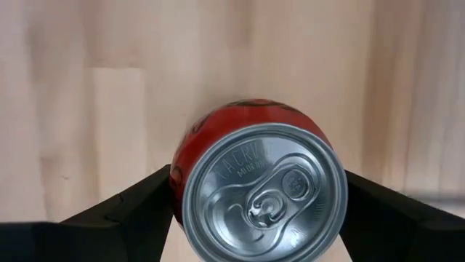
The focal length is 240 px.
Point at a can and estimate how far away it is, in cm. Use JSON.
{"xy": [259, 182], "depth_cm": 7.8}
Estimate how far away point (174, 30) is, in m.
0.200
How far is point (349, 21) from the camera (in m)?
0.210
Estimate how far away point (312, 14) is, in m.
0.207
